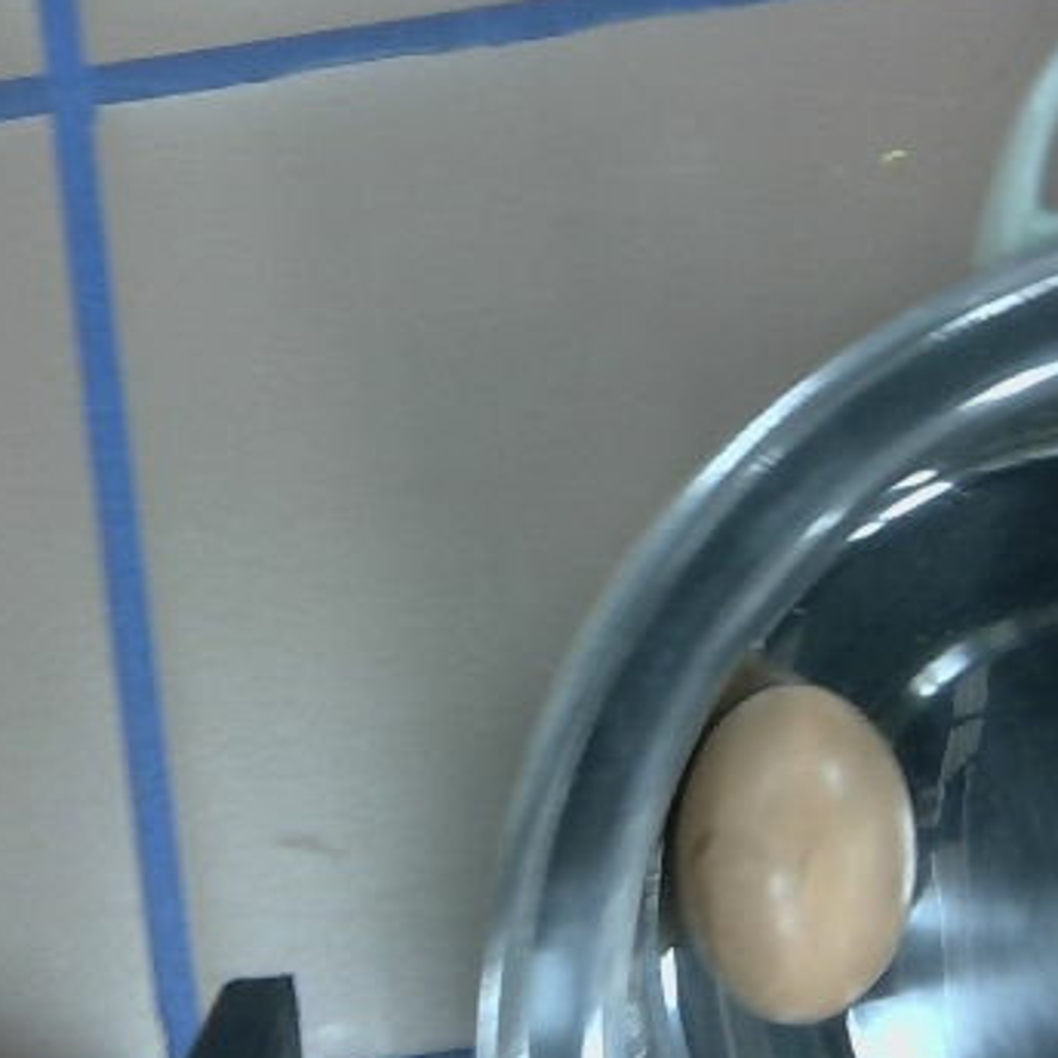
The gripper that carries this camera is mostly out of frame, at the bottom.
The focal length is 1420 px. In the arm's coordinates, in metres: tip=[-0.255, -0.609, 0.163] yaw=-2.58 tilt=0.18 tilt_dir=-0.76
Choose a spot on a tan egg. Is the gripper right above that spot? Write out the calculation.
Tan egg: at (795, 819)
Going straight down, the gripper lands at: (675, 864)
Error right in the image ≈ 0.022 m
Error up in the image ≈ 0.009 m
Image right, in the arm's axes = (cos(yaw), sin(yaw)) = (cos(-2.58), sin(-2.58)) = (-0.846, -0.533)
Image up, in the arm's axes = (-sin(yaw), cos(yaw)) = (0.533, -0.846)
Move = error right · image right + error up · image up = 0.022 · (-0.846, -0.533) + 0.009 · (0.533, -0.846) = (-0.014, -0.019) m
New position = tip + move = (-0.255, -0.609) + (-0.014, -0.019) = (-0.269, -0.628) m
Distance to move = √((-0.014)² + (-0.019)²) = 0.024 m
Lined up (within 0.02 m)? 0.024 ≥ 0.02, so no
